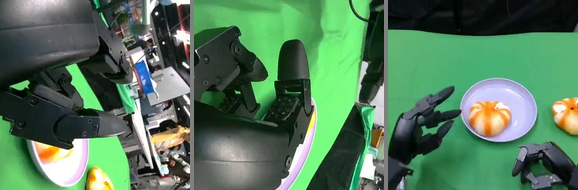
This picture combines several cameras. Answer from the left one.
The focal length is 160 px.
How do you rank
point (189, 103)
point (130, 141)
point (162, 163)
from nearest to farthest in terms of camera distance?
point (130, 141), point (162, 163), point (189, 103)

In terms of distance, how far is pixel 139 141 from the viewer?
1.247 metres

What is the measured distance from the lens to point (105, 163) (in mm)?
513

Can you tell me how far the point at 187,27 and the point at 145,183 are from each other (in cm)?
492.9

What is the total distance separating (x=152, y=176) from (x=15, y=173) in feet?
9.424

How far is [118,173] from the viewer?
0.604 m

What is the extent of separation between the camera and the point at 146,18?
1.417 metres

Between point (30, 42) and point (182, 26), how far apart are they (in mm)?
6208

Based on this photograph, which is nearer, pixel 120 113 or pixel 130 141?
pixel 120 113

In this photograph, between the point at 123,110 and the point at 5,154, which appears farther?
the point at 123,110

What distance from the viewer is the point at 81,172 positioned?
0.328 meters

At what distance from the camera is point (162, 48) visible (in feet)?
18.132

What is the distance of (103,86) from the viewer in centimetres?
101.4

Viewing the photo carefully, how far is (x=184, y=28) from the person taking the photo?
16.538ft

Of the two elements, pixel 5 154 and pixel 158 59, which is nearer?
pixel 5 154

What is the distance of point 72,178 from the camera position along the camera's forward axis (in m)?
0.301

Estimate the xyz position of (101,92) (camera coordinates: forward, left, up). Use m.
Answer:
(1.041, -0.042, 0.015)

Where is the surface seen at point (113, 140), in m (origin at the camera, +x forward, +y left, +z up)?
(0.686, -0.082, -0.201)

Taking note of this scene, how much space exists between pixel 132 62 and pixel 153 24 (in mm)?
4926

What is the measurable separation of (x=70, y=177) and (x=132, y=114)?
942 millimetres

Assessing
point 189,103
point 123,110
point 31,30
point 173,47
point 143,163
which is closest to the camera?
point 31,30

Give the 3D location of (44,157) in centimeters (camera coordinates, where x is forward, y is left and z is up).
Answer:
(24.1, 7.8, -9.5)

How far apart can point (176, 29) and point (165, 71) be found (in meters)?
4.456
